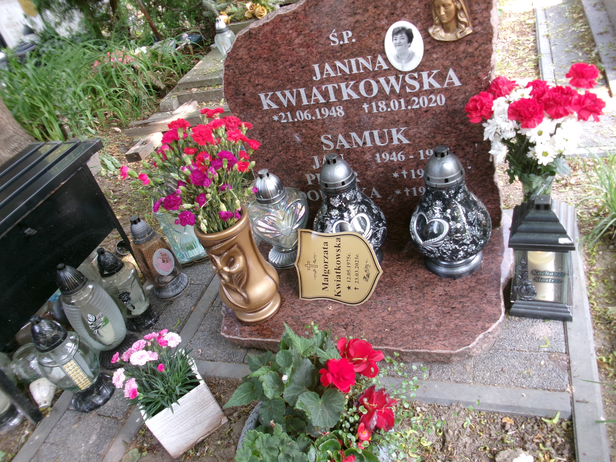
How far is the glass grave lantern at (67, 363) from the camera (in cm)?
127.1
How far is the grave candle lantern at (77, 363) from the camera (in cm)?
127.1
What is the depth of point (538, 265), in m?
1.104
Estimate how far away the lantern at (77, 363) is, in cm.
127.1
